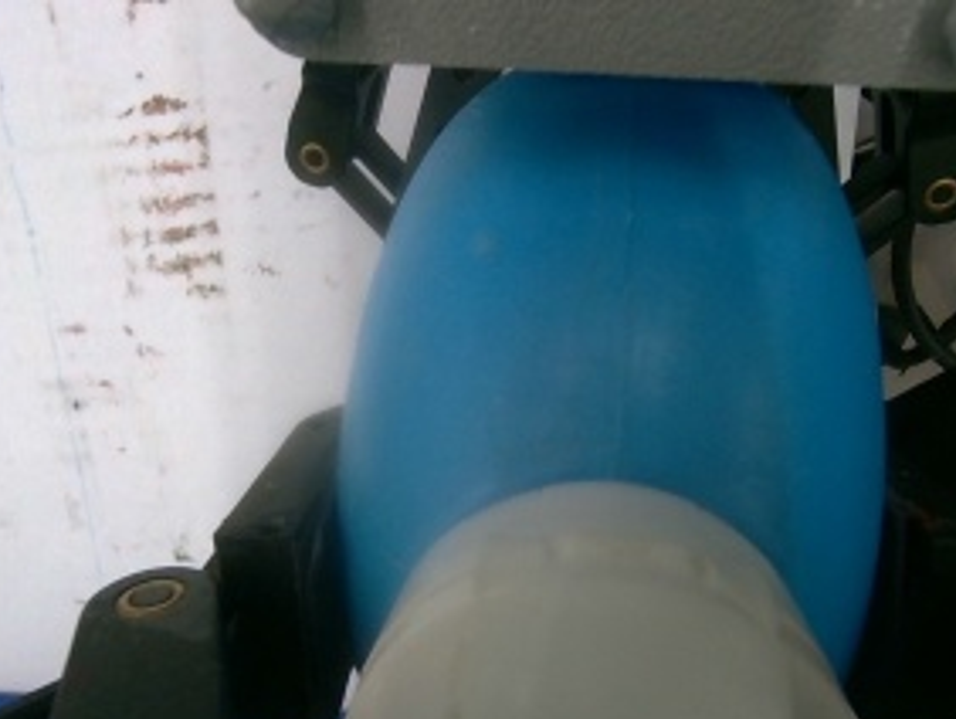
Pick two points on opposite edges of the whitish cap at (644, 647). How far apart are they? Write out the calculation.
True size ≈ 3.4 cm
Endpoints: (377, 647), (815, 647)
Size in the image = 815 - 377 = 438 px
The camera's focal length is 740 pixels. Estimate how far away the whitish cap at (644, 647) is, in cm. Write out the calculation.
Depth = focal length · true size / size in the image = 740 · 3.4 / 438 = 5.7 cm
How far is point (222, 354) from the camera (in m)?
0.30
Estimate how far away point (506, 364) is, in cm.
7.1
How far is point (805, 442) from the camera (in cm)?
7.1
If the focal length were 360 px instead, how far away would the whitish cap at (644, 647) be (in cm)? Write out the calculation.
Depth = focal length · true size / size in the image = 360 · 3.4 / 438 = 2.8 cm
